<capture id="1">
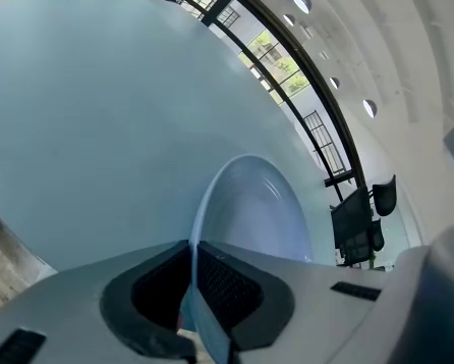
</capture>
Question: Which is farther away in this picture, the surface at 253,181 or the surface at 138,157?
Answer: the surface at 253,181

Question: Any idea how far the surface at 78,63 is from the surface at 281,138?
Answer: 52.2 centimetres

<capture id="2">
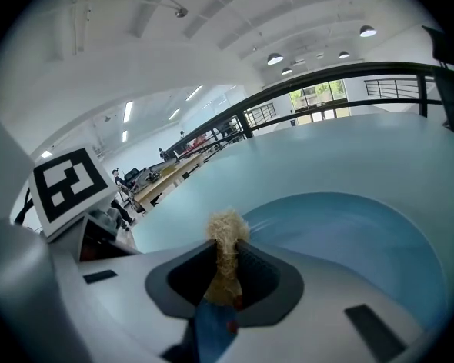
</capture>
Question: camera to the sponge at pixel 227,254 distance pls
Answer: 9.5 centimetres

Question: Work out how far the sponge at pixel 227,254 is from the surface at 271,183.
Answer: 20.2 centimetres

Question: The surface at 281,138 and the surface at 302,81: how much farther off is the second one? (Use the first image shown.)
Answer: 542.6 centimetres

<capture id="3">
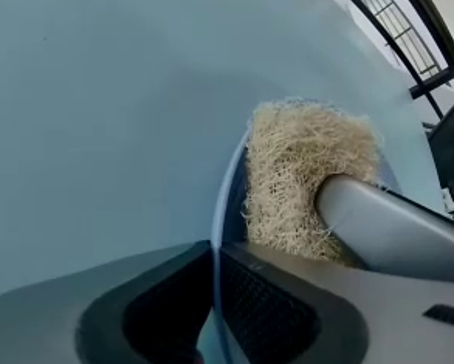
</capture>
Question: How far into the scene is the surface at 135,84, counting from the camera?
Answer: 13.1 centimetres

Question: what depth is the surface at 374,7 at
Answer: 467.8 centimetres

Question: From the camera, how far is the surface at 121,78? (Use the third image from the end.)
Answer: 12.1 centimetres

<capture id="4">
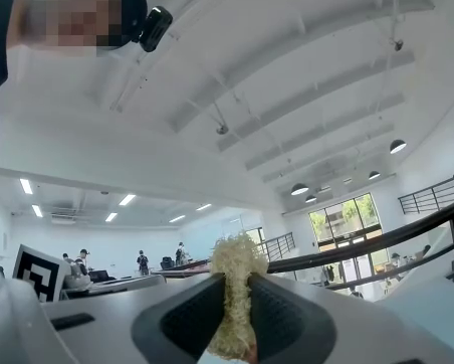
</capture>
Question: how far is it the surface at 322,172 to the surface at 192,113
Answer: 557.8 centimetres

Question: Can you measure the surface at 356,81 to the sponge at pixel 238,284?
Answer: 427.6 centimetres

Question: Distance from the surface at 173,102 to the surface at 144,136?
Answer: 80.3 centimetres

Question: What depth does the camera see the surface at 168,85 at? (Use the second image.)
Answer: 184.1 centimetres

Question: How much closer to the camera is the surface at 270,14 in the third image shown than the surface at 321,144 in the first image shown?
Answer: 510.4 centimetres

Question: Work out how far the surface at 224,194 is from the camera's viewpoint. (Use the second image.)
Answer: 31.1 centimetres

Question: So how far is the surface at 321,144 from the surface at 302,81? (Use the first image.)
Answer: 303.6 centimetres

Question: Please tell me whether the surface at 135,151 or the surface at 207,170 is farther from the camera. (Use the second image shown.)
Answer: the surface at 135,151

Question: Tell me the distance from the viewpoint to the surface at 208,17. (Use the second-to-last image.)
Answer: 19.0 centimetres

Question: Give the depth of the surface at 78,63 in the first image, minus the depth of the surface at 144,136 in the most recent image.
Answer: -248.5 centimetres

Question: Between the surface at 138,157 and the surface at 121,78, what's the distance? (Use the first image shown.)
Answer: 10.4 centimetres

